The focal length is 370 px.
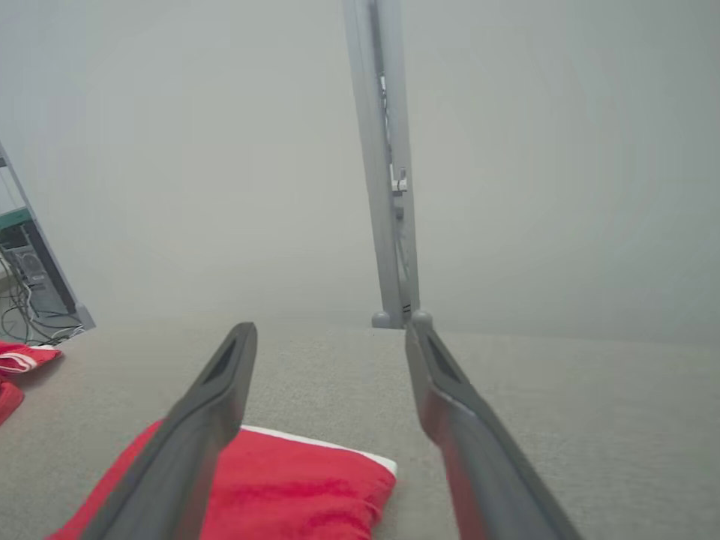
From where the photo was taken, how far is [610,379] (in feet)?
1.02

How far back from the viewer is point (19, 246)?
1.52 m

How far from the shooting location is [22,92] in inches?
31.53

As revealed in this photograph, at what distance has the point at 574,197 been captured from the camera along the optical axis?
561 millimetres

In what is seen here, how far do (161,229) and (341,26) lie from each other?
0.57 meters

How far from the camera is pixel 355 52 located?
0.57 m

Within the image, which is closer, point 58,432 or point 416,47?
point 58,432

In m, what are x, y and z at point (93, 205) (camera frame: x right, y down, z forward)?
(-0.663, -0.161, 0.874)

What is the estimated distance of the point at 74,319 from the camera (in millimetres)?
1555

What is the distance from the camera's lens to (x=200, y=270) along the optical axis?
0.85 metres

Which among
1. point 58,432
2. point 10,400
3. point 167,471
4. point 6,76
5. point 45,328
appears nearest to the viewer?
point 167,471

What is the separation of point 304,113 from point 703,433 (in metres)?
0.62

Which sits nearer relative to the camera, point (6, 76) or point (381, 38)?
point (381, 38)

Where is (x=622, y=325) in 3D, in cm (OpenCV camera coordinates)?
(40.8, 8.9, 60.7)

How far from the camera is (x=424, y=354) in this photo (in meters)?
0.09

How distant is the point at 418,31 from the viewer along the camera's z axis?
21.46 inches

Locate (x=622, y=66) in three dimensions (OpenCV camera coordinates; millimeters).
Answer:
(316, -246, 487)

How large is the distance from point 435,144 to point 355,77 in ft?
0.52

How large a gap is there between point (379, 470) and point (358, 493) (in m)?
0.02

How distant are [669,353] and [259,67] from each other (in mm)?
661

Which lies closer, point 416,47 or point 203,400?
point 203,400

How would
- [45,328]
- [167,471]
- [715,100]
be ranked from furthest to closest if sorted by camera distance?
[45,328]
[715,100]
[167,471]

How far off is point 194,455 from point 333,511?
0.15 meters
